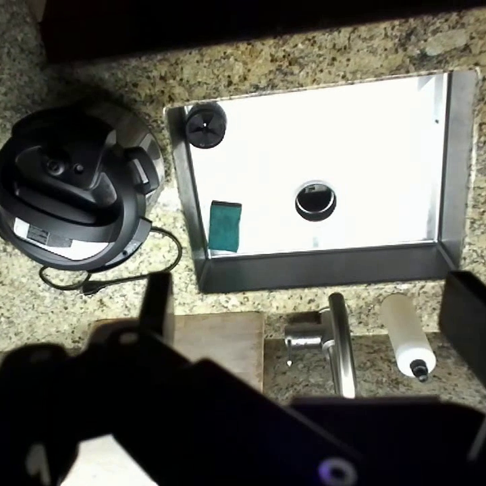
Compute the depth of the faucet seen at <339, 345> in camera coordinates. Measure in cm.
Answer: About 69.1cm.
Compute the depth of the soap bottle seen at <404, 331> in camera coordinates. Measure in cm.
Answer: About 90.8cm.
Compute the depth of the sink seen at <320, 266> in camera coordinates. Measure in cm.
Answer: About 107.9cm.
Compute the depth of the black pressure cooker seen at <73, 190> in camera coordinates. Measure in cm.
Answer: About 68.1cm.
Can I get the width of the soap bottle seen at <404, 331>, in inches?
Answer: About 2.6in.
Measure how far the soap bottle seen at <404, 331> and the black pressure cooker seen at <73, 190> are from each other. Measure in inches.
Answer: About 24.9in.
